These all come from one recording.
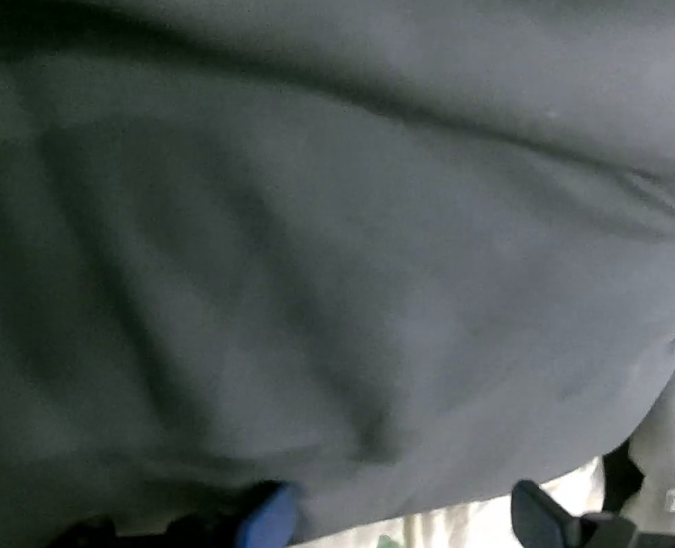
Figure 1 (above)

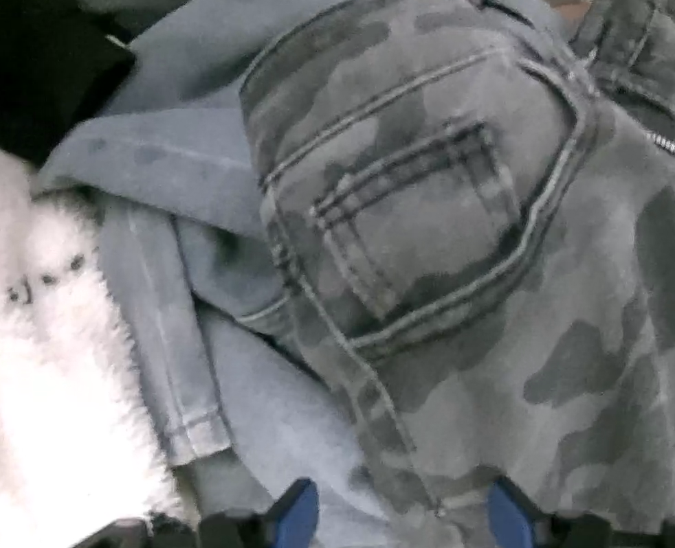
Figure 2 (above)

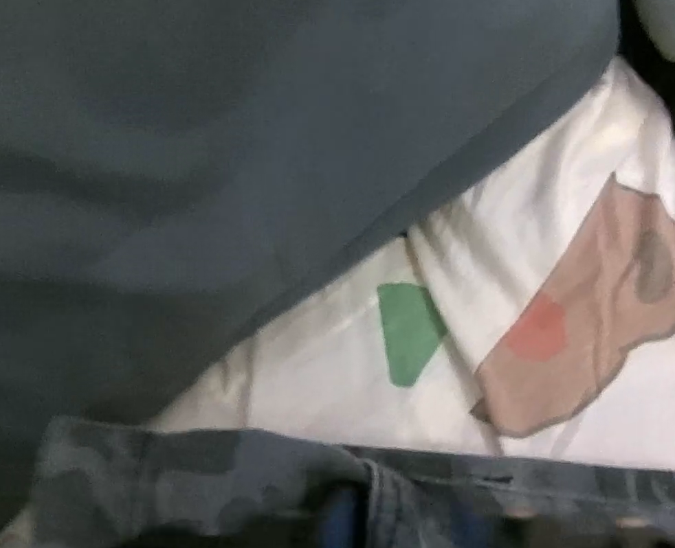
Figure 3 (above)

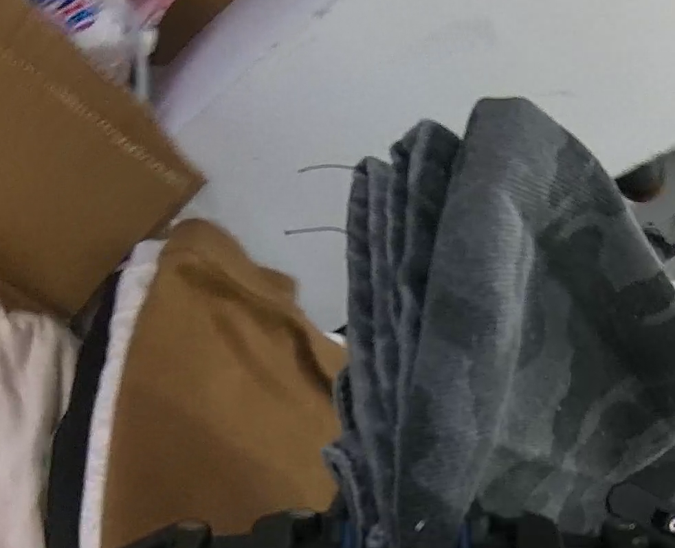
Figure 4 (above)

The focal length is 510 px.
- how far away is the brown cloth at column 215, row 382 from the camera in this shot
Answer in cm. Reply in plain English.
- The camera is 27.7 centimeters from the brown cloth at column 215, row 382.
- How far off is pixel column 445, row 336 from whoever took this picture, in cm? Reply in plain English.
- About 10.8 centimeters.
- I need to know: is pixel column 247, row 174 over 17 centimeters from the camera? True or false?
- True
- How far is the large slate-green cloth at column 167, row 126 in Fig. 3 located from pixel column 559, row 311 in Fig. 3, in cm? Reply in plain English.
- That's roughly 18.8 centimeters.
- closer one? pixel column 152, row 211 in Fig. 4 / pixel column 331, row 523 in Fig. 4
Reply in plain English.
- pixel column 331, row 523 in Fig. 4
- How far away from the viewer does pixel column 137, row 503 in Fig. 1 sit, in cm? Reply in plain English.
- Estimated at 11.1 centimeters.
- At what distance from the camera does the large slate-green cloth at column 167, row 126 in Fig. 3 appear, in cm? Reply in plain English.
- 14.5 centimeters.
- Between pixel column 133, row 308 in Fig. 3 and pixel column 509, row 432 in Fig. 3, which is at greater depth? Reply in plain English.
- It's pixel column 509, row 432 in Fig. 3.
